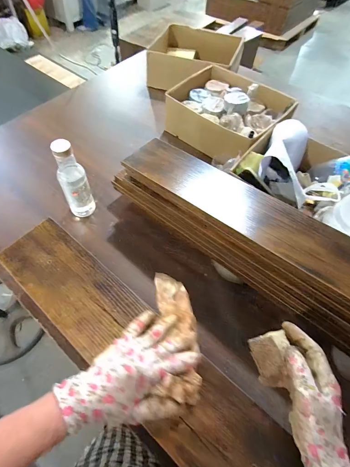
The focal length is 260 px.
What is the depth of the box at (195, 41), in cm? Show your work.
Opposite edges: (146, 57), (241, 57)
Real span ≈ 37.1 cm
Span in pixels = 241 − 146 = 95 px
Distance from the camera = focal length × real span / span in pixels = 260 × 37.1 / 95 = 101.5 cm
